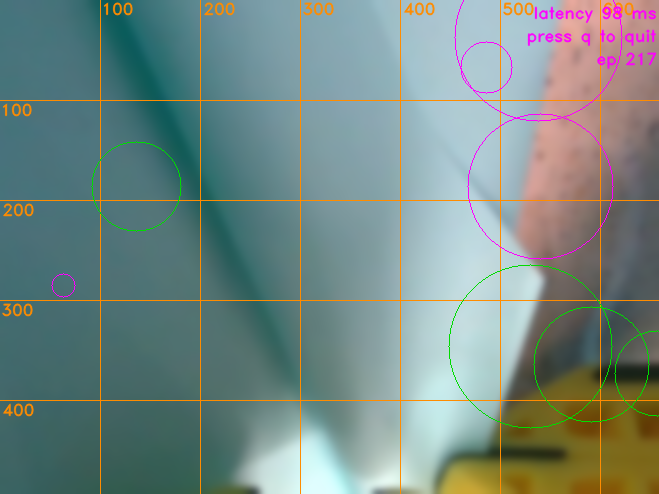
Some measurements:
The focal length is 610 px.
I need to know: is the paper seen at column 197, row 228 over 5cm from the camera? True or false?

true

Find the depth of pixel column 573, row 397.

about 13cm

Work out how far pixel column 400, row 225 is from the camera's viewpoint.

about 10cm

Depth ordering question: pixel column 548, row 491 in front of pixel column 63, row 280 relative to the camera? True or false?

false

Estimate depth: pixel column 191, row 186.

about 7cm

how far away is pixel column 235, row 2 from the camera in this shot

about 7cm

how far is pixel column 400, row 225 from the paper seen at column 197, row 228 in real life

about 3cm

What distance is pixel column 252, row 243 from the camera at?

about 8cm

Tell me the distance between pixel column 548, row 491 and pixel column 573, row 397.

about 3cm

